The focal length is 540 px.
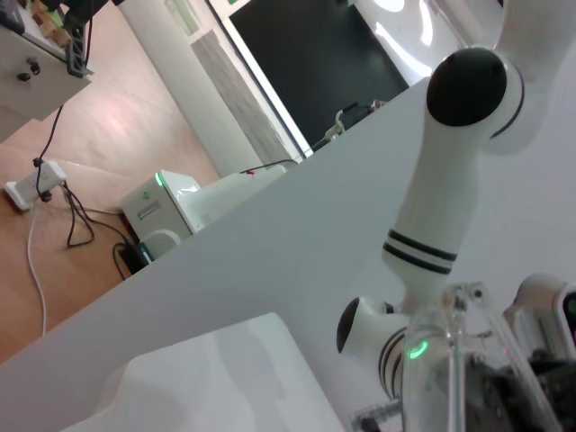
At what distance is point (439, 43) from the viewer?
4357 millimetres

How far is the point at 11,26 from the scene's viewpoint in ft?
3.382

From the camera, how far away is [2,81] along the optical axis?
1.150 metres

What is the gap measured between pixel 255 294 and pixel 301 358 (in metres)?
0.119

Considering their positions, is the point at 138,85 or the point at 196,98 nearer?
the point at 138,85

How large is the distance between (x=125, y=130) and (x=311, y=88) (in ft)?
10.229

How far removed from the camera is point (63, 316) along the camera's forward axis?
5.055 feet

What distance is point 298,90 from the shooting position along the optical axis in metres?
5.631

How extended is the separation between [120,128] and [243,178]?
98.0 cm

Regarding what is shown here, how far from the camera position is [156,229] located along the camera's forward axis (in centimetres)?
210.6

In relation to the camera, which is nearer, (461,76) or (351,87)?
(461,76)

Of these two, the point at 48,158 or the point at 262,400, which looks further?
the point at 48,158

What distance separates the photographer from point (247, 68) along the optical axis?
5.820 m

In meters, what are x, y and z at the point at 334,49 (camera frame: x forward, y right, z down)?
(5.531, 0.406, -1.707)

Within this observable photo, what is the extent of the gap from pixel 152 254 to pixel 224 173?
1.982 meters

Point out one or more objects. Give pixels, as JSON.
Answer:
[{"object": "clear glasses", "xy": [447, 360]}]

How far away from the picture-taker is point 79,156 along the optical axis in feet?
7.124

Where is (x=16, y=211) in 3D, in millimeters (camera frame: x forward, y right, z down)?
(1614, -814, -20)
